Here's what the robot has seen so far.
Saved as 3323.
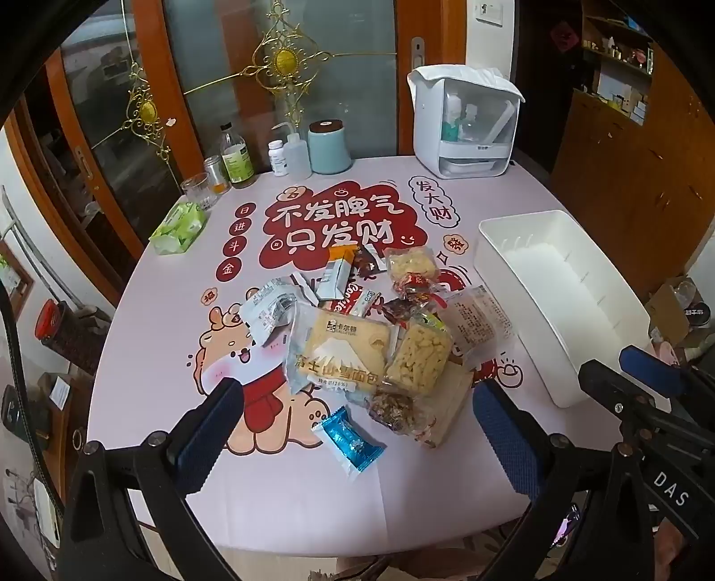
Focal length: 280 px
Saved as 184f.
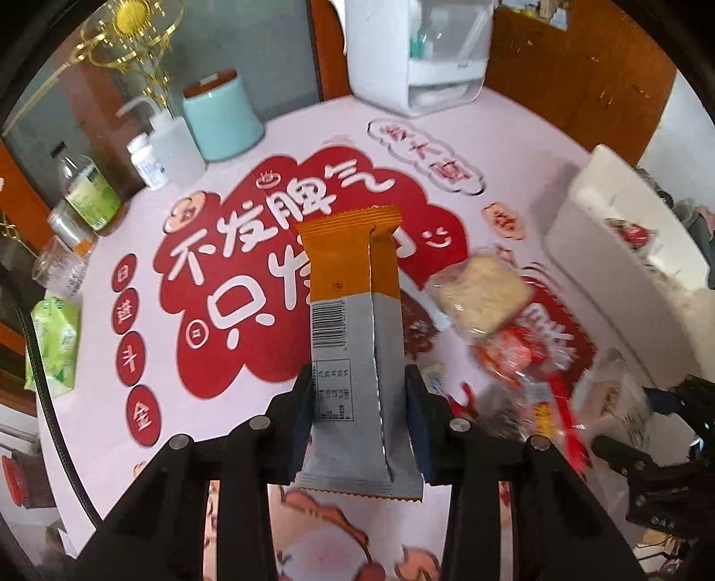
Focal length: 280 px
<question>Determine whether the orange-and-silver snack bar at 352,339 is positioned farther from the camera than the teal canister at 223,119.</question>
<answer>No</answer>
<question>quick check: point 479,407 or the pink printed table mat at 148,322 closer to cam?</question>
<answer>Point 479,407</answer>
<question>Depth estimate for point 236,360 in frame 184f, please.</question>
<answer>~217 mm</answer>
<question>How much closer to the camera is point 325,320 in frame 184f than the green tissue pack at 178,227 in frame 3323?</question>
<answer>427 mm</answer>
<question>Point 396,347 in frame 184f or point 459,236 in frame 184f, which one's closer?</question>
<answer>Point 396,347 in frame 184f</answer>
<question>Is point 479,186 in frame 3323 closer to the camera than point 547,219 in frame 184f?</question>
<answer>No</answer>
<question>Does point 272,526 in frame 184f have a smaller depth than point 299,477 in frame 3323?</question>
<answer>Yes</answer>
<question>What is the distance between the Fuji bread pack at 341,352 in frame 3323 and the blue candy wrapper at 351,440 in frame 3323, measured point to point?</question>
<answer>~109 mm</answer>
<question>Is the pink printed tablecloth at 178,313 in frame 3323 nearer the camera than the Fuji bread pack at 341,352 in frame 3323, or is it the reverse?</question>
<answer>The Fuji bread pack</answer>
